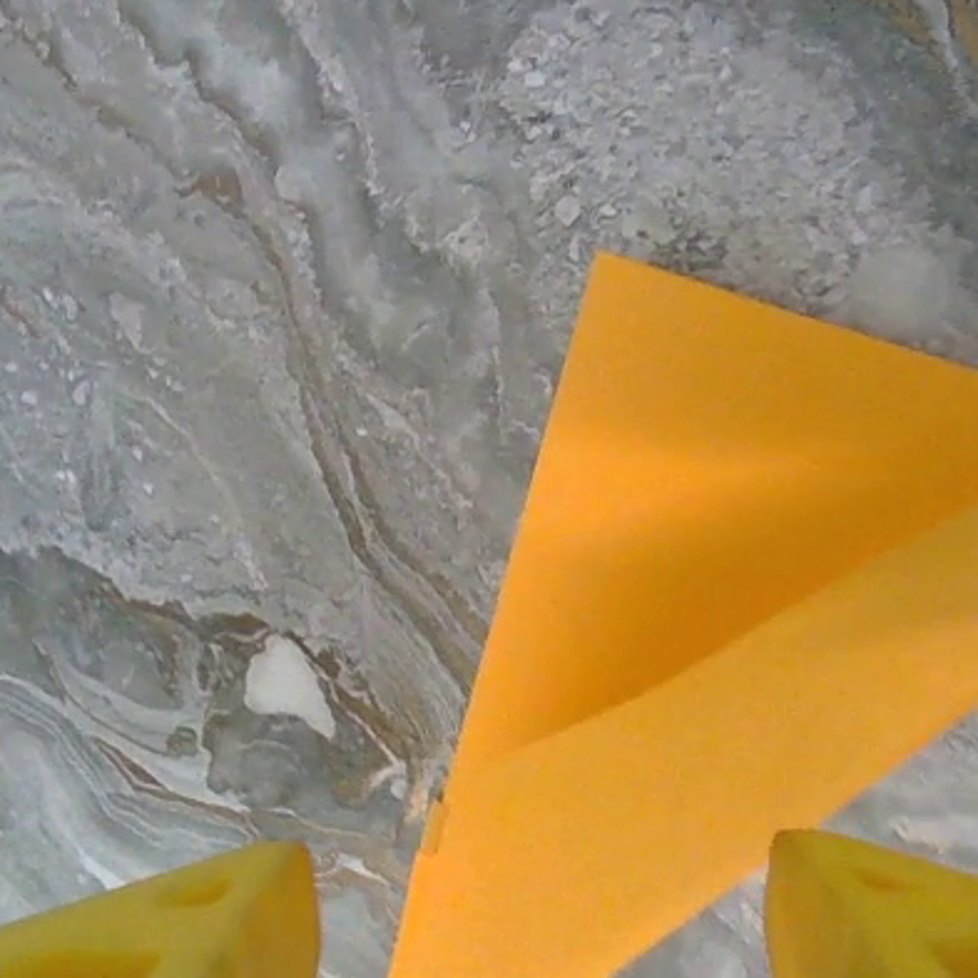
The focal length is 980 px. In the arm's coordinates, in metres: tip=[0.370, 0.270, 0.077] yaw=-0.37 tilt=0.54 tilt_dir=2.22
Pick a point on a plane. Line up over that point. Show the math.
Plane: pixel (777, 591)
Spot straight below the gripper: (695, 720)
Offset right in the picture ≈ 0.009 m
Offset up in the picture ≈ 0.018 m
Picture right, in the arm's axes = (cos(yaw), sin(yaw)) = (cos(-0.37), sin(-0.37)) = (0.932, -0.362)
Picture up, in the arm's axes = (-sin(yaw), cos(yaw)) = (0.362, 0.932)
Move = offset right · picture right + offset up · picture up = 0.009 · (0.932, -0.362) + 0.018 · (0.362, 0.932) = (0.015, 0.014) m
Target = tip + move = (0.370, 0.270) + (0.015, 0.014) = (0.385, 0.284) m
Length of the move = √(0.015² + 0.014²) = 0.021 m
Lined up before the move (within 0.02 m)? 0.021 ≥ 0.02, so no
